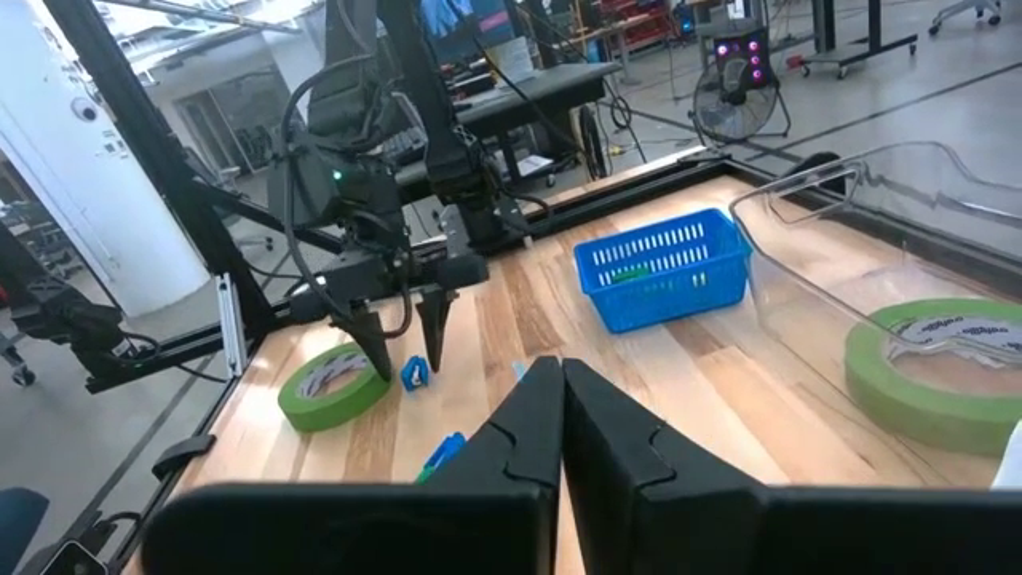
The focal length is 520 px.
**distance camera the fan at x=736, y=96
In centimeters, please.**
roughly 341.4cm

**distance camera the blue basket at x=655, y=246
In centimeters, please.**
roughly 55.3cm

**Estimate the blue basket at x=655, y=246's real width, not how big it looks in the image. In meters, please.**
roughly 0.146m

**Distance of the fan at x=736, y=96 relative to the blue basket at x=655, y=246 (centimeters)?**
roughly 339.8cm

